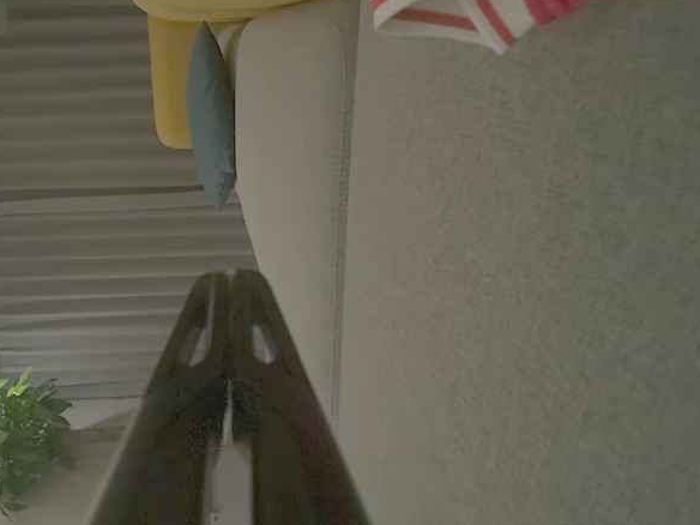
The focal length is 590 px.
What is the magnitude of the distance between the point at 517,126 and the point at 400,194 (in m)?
0.107

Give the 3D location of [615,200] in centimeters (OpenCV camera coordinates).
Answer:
(7.0, -1.7, 17.6)

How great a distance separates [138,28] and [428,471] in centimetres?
369.8

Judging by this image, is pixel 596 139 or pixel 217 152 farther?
pixel 217 152

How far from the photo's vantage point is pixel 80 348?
4.087 meters

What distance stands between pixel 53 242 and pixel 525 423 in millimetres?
4098

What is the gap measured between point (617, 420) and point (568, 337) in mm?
27

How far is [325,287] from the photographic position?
71.2 cm

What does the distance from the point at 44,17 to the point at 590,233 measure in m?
3.897

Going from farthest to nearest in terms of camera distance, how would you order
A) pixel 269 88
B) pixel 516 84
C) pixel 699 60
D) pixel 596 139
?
pixel 269 88, pixel 516 84, pixel 596 139, pixel 699 60

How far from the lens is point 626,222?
173 mm

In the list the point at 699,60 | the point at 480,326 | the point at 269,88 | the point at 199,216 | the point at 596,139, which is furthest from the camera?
the point at 199,216

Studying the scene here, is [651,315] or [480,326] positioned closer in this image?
[651,315]

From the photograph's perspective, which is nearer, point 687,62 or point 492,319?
point 687,62

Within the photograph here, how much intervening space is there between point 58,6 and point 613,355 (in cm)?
389.9

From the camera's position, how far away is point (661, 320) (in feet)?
0.545

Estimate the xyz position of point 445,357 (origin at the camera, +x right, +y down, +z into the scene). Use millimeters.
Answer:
(40, 41, 273)

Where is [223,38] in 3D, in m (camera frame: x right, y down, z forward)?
(-0.387, -0.696, 1.777)

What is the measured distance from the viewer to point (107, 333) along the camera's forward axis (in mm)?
4099

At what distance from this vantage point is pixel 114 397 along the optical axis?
4.305 metres

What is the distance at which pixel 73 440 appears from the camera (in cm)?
348.5

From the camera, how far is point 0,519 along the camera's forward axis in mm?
3098

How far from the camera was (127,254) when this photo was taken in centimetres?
391.6
